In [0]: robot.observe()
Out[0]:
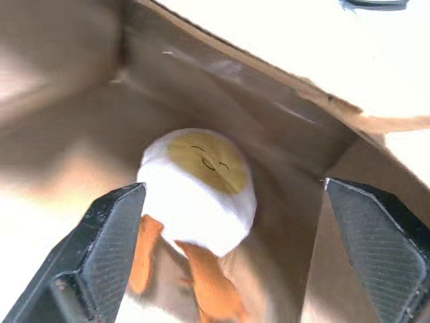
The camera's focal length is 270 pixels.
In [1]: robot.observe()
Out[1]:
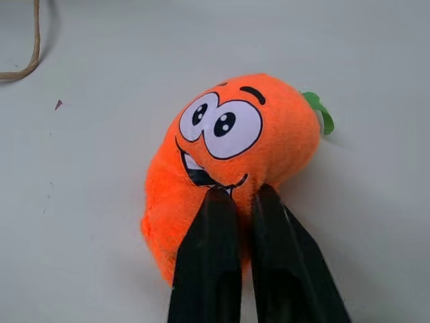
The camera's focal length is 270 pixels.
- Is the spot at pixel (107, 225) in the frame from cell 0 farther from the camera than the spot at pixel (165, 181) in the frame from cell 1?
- no
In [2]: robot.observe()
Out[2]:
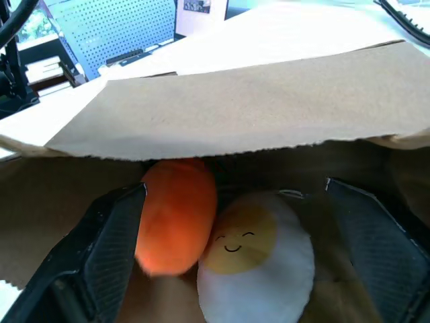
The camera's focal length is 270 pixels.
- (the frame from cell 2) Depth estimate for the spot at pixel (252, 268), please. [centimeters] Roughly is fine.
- 13 centimetres
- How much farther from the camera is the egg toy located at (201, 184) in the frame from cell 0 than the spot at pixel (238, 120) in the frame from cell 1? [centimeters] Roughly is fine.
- 5 centimetres
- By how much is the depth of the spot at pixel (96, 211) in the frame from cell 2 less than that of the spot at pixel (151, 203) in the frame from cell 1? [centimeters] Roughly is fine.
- 4 centimetres
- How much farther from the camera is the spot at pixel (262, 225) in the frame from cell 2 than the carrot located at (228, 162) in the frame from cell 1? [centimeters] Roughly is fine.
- 6 centimetres
